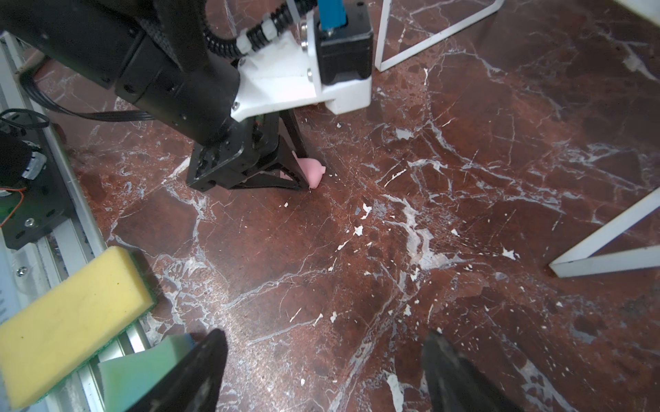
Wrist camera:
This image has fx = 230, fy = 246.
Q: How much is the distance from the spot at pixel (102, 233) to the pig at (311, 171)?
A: 24.8 cm
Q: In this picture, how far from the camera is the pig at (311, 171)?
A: 24.6 cm
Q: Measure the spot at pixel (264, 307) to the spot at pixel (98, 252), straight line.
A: 20.0 cm
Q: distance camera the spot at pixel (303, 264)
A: 23.5 cm
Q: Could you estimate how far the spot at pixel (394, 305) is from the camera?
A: 21.5 cm
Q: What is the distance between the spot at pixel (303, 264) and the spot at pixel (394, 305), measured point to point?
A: 9.3 cm
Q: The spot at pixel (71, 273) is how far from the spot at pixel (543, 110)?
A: 55.9 cm
